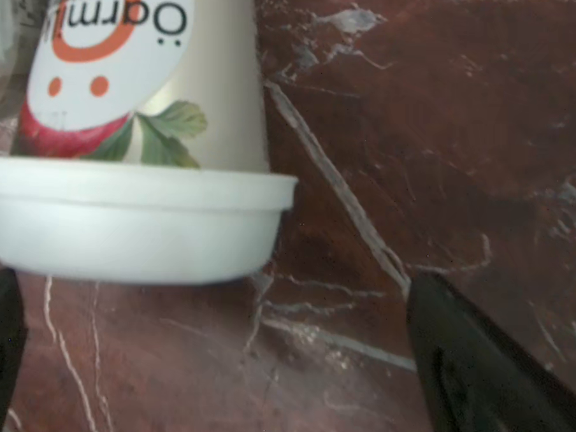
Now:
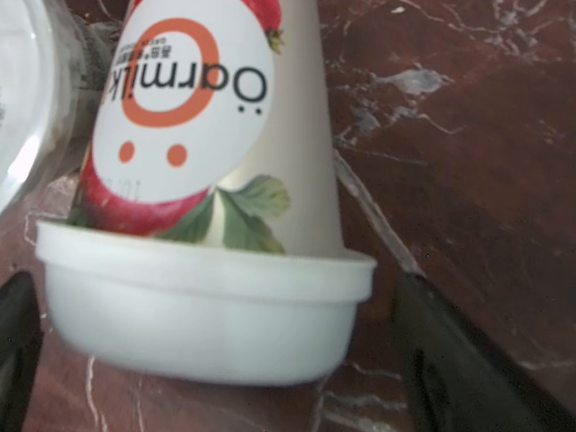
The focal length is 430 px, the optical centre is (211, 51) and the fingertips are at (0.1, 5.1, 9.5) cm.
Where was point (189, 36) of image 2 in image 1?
out of view
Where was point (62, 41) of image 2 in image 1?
out of view
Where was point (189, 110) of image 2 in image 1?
[111, 44]
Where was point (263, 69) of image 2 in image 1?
[183, 4]
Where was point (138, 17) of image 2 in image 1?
out of view
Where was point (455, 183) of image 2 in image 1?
[384, 114]
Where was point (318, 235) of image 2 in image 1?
[237, 155]
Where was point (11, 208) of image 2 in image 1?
out of view
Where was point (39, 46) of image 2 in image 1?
out of view
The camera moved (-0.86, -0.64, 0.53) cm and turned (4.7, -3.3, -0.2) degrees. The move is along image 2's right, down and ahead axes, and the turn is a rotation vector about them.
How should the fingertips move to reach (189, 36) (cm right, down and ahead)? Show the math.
Same point in image 1: out of view, so can't triangulate
Depth by eye ≈ 8.8 cm
Right of the camera = (x - centre x) × depth / focal length = (189 - 211) × 8.8 / 430 = -0.5 cm
Down from the camera = (y - centre y) × depth / focal length = (36 - 51) × 8.8 / 430 = -0.3 cm
From the fingertips = (right, down, depth) - fingertips = (-0.5, -0.3, 8.8) - (0.1, 5.1, 9.5) = (-0.6, -5.4, -0.7) cm
Between the fingers? no
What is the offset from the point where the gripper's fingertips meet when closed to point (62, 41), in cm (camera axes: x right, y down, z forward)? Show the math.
Same point in image 1: out of view, so can't triangulate
Depth by eye ≈ 9.6 cm
Right of the camera = (x - centre x) × depth / focal length = (62 - 211) × 9.6 / 430 = -3.3 cm
Down from the camera = (y - centre y) × depth / focal length = (41 - 51) × 9.6 / 430 = -0.2 cm
From the fingertips = (right, down, depth) - fingertips = (-3.3, -0.2, 9.6) - (0.1, 5.1, 9.5) = (-3.4, -5.3, 0.1) cm
Between the fingers? no
